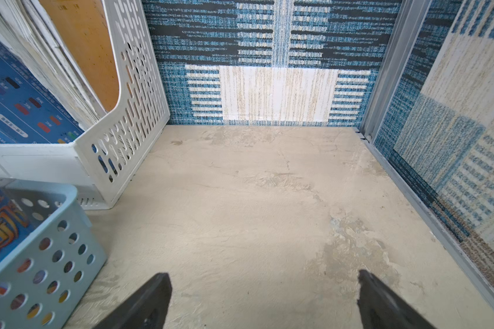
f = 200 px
Work out how far the light blue basket seen at (59, 257) is from the camera's viewpoint. Round it.
Answer:
16 centimetres.
left or right of the gripper, the light blue basket seen at (59, 257)?
Answer:
Left.
